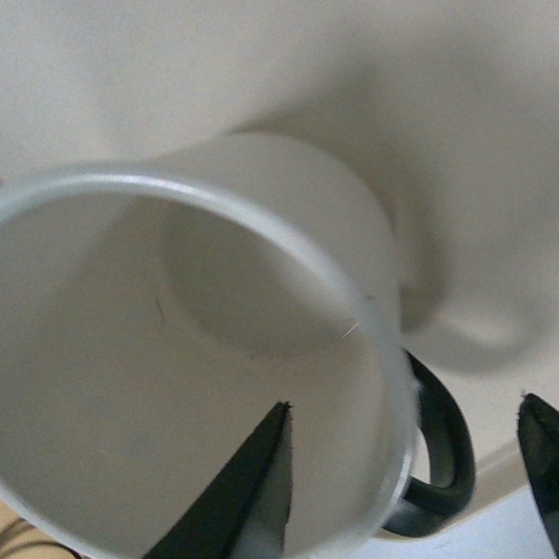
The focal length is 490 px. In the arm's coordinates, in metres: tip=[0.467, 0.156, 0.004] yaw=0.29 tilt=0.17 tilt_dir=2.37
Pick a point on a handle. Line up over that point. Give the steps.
Handle: at (444, 456)
Where the gripper would land: (382, 408)
Offset right in the image ≈ 0.017 m
Offset up in the image ≈ -0.025 m
Image right, in the arm's axes = (cos(yaw), sin(yaw)) = (cos(0.29), sin(0.29)) = (0.958, 0.286)
Image up, in the arm's axes = (-sin(yaw), cos(yaw)) = (-0.286, 0.958)
Move = offset right · image right + offset up · image up = 0.017 · (0.958, 0.286) + (-0.025) · (-0.286, 0.958) = (0.023, -0.019) m
Goal = tip + move = (0.467, 0.156) + (0.023, -0.019) = (0.490, 0.137) m
Distance to move = √(0.023² + (-0.019)²) = 0.030 m
Lined up before the move (within 0.02 m)? 0.030 ≥ 0.02, so no
